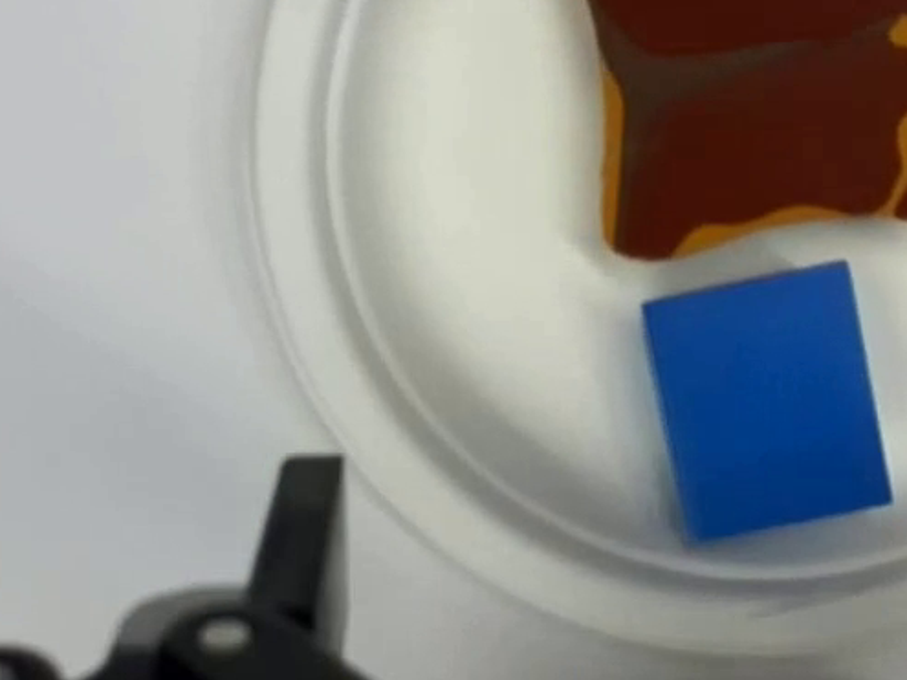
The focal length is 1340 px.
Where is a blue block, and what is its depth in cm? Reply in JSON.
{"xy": [755, 343], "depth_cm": 20.3}
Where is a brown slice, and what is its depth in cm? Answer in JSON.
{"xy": [876, 50], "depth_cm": 20.0}
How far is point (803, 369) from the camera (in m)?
0.20
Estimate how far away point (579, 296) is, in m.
0.22
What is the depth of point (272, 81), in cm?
20.8
